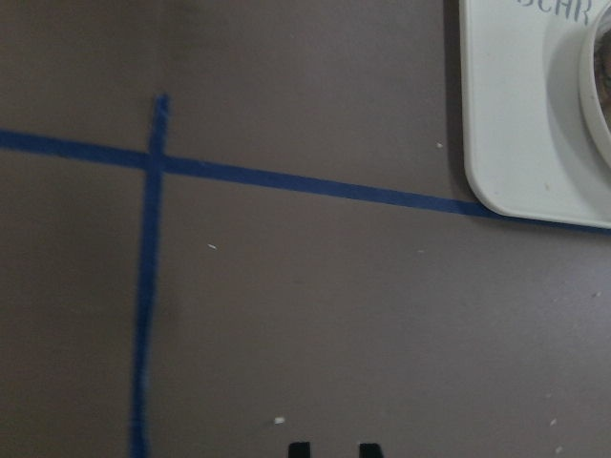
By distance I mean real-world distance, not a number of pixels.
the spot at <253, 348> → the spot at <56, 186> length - 13.6 centimeters
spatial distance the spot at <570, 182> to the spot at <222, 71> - 27.4 centimeters
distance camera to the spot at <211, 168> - 25.9 centimeters
